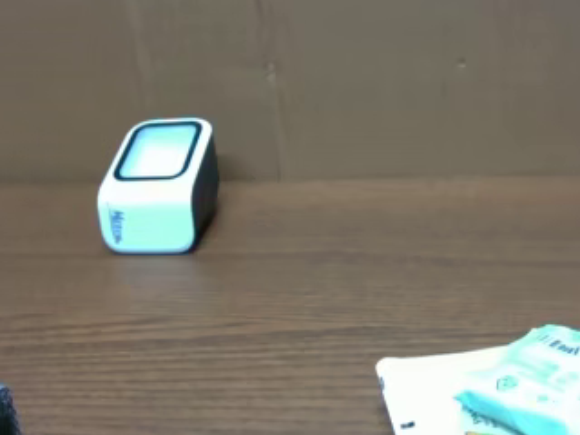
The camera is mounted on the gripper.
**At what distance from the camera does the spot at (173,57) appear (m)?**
0.639m

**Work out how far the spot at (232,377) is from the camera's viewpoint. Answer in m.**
0.378m

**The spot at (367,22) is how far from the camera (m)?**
0.578m

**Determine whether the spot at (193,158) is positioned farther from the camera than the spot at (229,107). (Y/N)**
N

